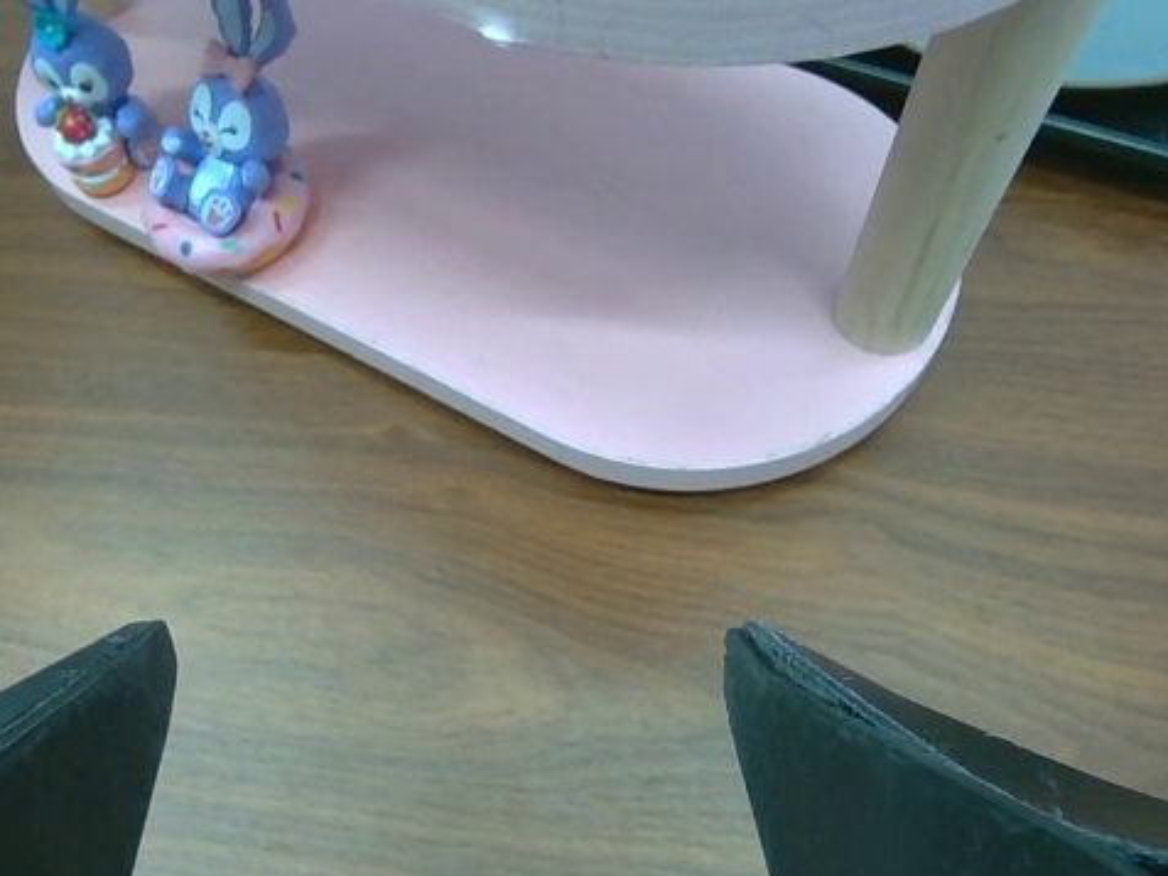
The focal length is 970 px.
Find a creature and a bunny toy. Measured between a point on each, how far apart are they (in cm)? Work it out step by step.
Creature: pixel (217, 168), depth: about 33.6 cm
Bunny toy: pixel (79, 57), depth: about 34.0 cm
Gap across the image: about 6.5 cm
Depth gap = 34.0 - 33.6 = 0.4 cm
Total distance = sqrt(gap across the image^2 + depth gap^2) = sqrt(6.5^2 + 0.4^2) = 6.5 cm
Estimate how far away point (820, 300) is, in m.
0.314
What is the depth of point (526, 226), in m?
0.343
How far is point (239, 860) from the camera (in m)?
0.296
